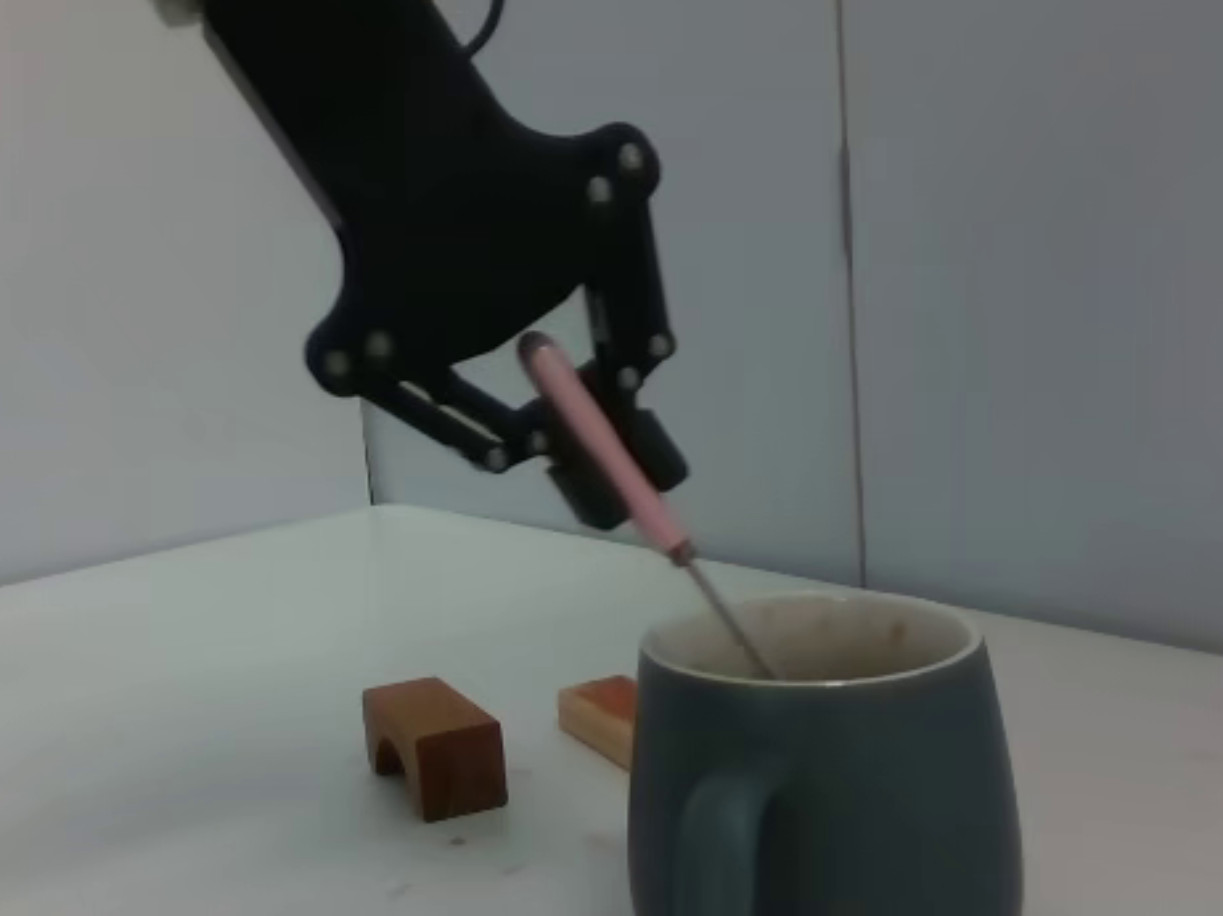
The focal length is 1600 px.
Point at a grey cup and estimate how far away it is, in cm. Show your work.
Pixel: (827, 816)
Opposite edges: (631, 820), (1015, 820)
Size in the image = 1015 − 631 = 384 px
Real size ≈ 8.7 cm
Depth = focal length × real size ÷ size in the image = 1600 × 8.7 ÷ 384 = 36.2 cm
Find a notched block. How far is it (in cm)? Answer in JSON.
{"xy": [432, 747], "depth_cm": 51.4}
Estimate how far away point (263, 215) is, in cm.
99.6
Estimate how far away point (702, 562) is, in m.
0.82
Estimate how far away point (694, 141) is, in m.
0.77
